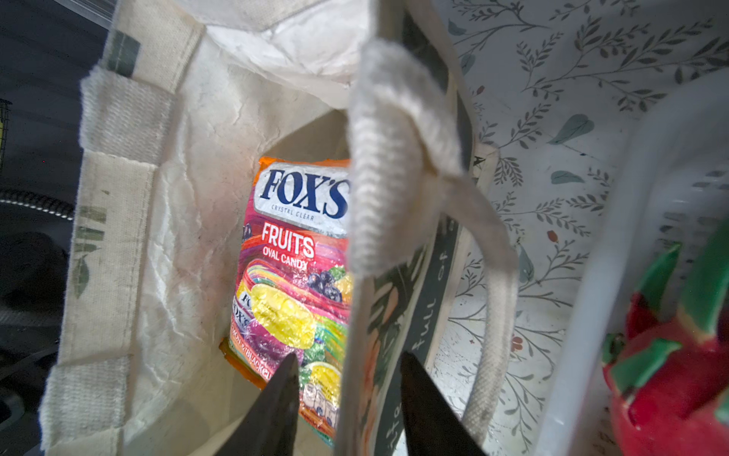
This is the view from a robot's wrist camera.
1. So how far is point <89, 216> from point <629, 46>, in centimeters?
Best guess: 39.3 cm.
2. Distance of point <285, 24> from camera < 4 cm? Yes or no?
no
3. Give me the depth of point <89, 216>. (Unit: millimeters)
It's about 139 mm away.
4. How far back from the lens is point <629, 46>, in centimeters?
Around 20.5 cm.
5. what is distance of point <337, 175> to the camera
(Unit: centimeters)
The depth is 13.6 cm.
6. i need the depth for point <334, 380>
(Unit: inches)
Somewhere near 5.5 in.
